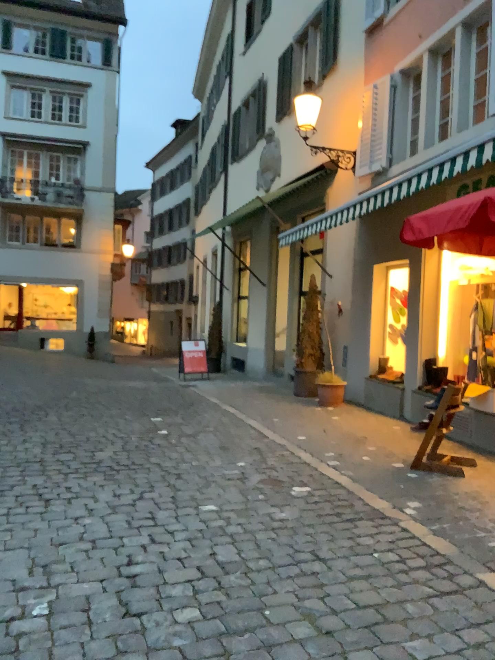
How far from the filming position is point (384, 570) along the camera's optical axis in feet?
9.52

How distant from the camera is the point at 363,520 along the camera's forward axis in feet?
11.8

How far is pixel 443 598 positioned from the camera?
2.65 m

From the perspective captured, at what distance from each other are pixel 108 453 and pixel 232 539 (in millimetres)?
2071

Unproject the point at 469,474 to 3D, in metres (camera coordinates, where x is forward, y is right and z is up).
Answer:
(4.59, 1.87, -1.27)

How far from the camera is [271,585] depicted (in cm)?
268

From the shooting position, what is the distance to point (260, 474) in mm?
4543

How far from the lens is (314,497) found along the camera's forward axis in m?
4.03

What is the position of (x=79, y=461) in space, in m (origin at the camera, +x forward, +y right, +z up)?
(4.64, -1.41, -1.17)

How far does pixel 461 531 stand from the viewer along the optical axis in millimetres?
3477

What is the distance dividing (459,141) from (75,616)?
154 inches

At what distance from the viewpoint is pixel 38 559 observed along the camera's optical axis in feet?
9.34

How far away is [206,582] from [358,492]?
1824 millimetres

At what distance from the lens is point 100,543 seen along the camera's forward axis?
3066 mm

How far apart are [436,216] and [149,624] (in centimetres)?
249

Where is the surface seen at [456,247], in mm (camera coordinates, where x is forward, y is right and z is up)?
(3299, 1262, 453)
